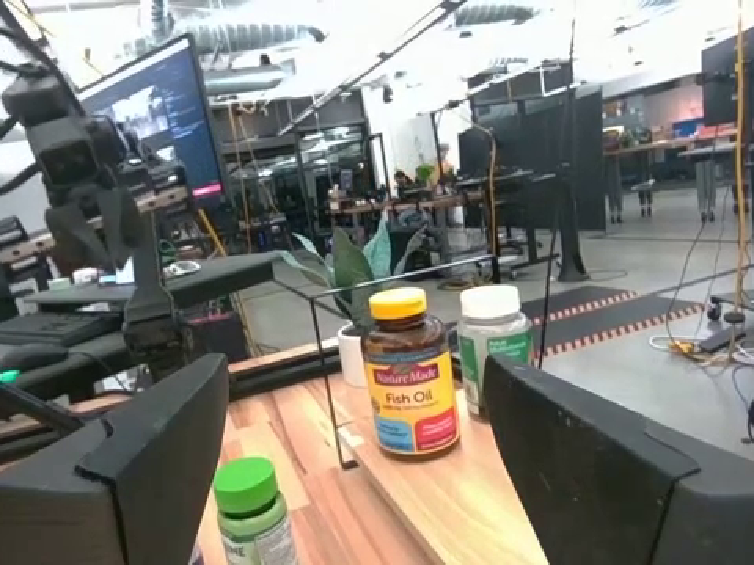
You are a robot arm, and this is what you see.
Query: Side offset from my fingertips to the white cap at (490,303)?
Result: 5.6 in to the right
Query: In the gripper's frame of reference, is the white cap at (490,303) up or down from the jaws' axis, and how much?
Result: 4.5 in down
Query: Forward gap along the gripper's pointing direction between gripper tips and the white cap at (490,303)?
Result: 12.5 in
